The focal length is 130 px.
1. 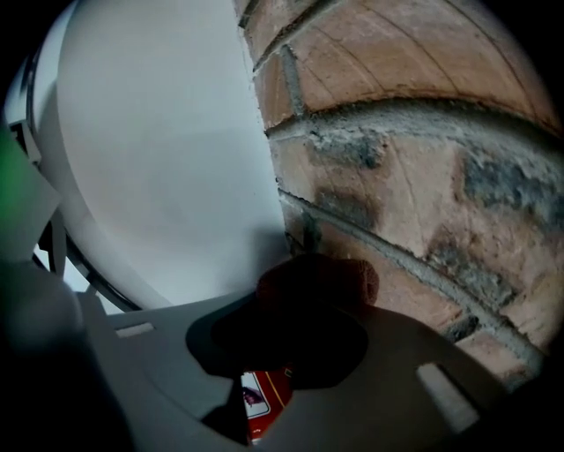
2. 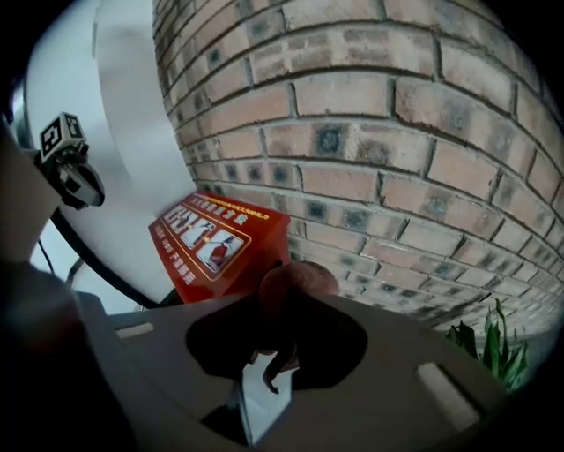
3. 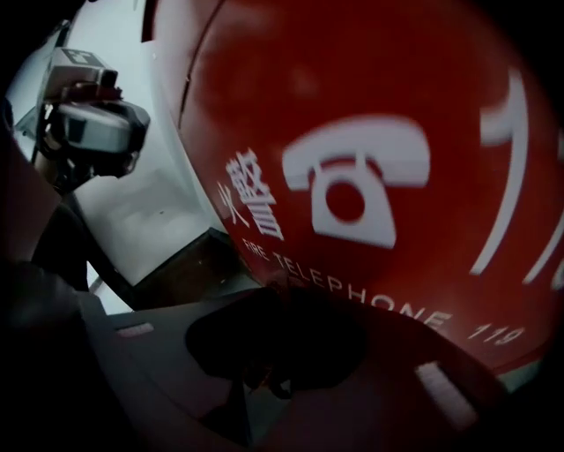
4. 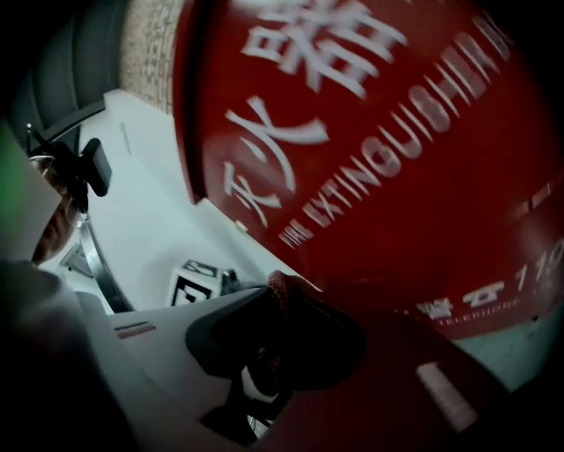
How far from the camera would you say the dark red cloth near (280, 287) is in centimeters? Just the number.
10.2

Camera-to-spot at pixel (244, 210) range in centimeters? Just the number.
14.6

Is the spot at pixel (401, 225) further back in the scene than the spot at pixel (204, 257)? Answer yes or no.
No

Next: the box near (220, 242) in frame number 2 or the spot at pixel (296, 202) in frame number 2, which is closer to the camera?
box near (220, 242) in frame number 2

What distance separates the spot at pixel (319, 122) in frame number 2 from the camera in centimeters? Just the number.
15.0

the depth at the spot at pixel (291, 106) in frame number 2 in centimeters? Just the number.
15.1

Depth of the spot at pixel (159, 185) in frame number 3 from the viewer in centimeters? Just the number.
29.4

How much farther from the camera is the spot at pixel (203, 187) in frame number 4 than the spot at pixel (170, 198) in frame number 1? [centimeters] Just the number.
6.8

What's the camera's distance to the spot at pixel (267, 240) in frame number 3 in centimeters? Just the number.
10.8

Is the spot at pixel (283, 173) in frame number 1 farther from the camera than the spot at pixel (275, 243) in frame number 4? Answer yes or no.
No

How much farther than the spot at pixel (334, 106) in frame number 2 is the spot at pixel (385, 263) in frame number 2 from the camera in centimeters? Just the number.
10.3

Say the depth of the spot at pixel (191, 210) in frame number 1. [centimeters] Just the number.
11.0

